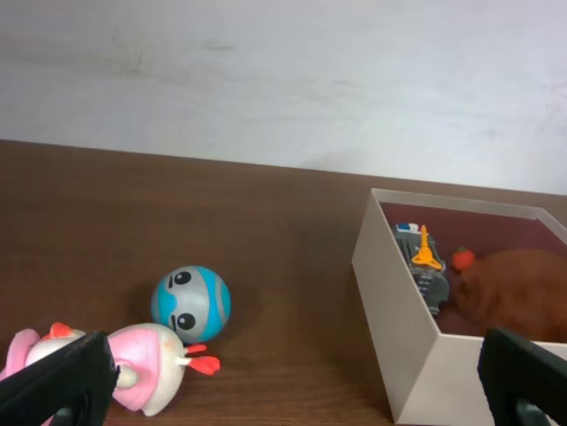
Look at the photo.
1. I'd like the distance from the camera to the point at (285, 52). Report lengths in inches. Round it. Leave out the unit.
22
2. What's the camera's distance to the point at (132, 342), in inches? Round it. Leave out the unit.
9
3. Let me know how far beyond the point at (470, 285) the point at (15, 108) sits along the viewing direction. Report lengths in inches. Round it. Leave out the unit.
8
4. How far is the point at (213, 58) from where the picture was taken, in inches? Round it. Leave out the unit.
21
